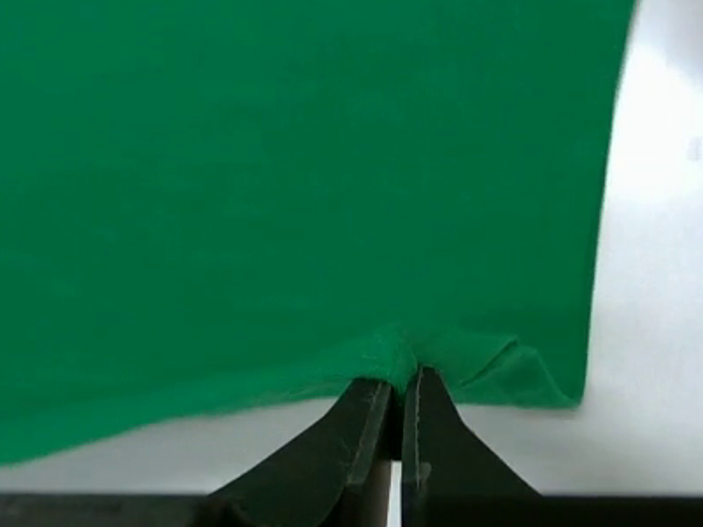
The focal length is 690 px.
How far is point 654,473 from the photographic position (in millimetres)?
245

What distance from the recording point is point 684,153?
244 mm

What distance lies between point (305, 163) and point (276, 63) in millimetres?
41

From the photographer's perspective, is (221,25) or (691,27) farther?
(221,25)

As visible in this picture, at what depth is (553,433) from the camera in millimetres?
258

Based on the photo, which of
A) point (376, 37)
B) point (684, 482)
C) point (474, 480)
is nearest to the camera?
point (474, 480)

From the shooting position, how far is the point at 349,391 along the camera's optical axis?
5.08 inches

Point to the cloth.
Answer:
[221, 140]

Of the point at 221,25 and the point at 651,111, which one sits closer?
the point at 651,111

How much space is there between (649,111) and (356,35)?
117mm

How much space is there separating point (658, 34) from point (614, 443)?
6.10 inches

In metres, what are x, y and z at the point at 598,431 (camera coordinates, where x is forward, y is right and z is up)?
(0.252, 0.095, -0.065)

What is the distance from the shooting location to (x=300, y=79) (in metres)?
0.283

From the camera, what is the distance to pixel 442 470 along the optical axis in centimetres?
8.8

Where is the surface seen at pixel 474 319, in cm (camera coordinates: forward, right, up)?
(26.5, 4.8, -2.2)

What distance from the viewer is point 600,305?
0.832 feet

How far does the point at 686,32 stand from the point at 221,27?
18.0cm

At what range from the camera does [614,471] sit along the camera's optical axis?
0.249m
